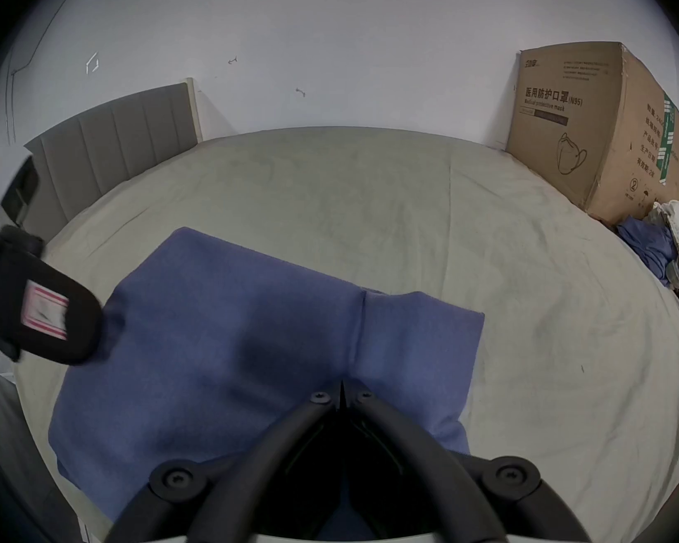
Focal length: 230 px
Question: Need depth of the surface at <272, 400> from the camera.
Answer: Roughly 102 mm

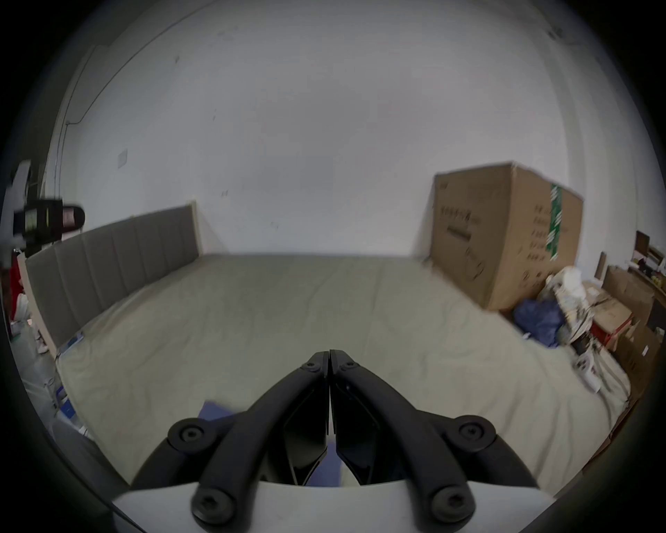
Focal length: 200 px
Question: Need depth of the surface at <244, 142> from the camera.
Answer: Roughly 955 mm

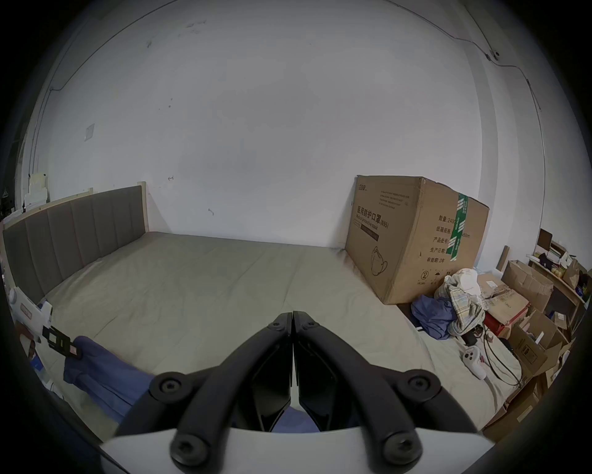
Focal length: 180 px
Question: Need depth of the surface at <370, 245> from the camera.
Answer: Roughly 821 mm

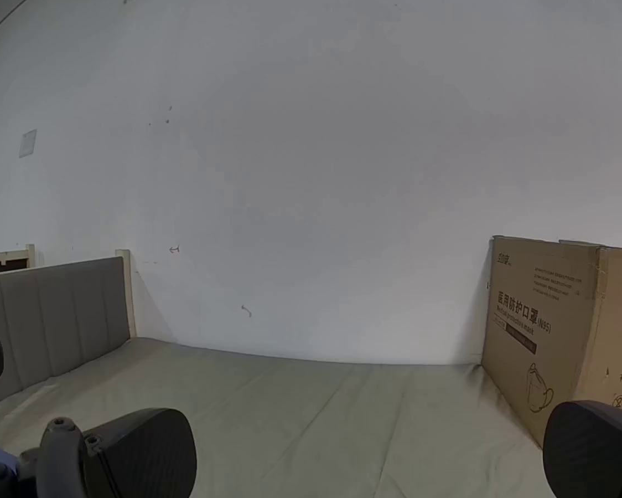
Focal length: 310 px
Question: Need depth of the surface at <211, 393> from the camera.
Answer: Roughly 881 mm

